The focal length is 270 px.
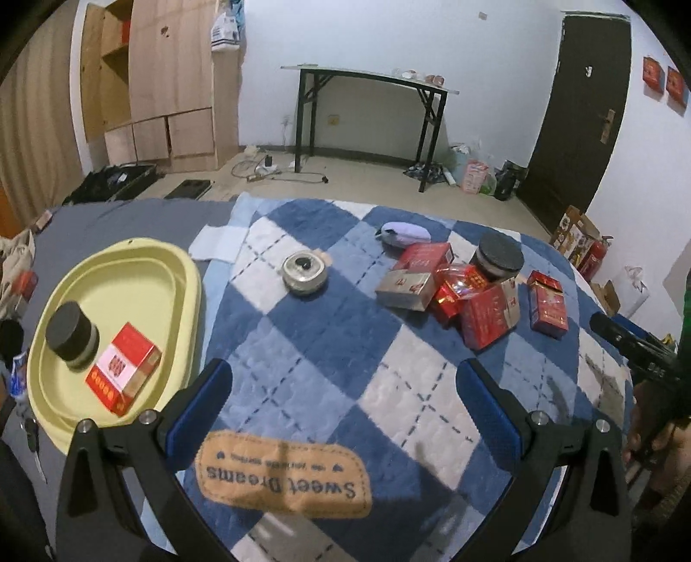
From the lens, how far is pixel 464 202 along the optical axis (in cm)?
175.0

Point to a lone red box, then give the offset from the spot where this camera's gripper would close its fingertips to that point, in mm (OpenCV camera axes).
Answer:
[547, 309], offset (270, -2, 142)

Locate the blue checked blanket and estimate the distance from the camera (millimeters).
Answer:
(328,346), 254 millimeters

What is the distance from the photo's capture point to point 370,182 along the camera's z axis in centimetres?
169.6

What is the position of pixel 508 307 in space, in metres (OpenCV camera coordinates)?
(0.189, 0.025, 0.261)

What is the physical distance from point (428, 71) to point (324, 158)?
1.102 metres

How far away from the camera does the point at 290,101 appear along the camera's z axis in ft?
5.348

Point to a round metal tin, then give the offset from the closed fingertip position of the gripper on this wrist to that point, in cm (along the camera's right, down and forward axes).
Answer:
(303, 270), offset (-4.2, -5.0, 14.9)

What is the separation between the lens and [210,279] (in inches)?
11.49

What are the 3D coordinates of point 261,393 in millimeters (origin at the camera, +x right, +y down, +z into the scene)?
(-73, 97, 216)

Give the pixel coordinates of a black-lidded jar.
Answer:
(71, 333)

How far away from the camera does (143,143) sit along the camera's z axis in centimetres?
128.9

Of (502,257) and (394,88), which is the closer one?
(502,257)

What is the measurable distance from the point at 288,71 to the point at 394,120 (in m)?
0.907

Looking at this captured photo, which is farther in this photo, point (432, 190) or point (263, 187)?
point (432, 190)

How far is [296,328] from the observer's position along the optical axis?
0.264 meters

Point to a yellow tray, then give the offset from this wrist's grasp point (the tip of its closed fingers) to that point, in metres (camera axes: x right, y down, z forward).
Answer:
(143, 264), offset (-0.261, -0.062, 0.143)

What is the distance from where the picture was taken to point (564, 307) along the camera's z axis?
0.897 ft

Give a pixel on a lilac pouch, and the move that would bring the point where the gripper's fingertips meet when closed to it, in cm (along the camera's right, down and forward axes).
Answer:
[406, 234], offset (7.9, -9.8, 18.7)

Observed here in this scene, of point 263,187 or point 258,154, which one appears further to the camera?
point 258,154

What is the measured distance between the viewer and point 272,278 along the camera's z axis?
0.994ft

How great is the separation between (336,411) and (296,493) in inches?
3.23

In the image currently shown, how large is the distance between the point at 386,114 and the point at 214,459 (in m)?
2.182
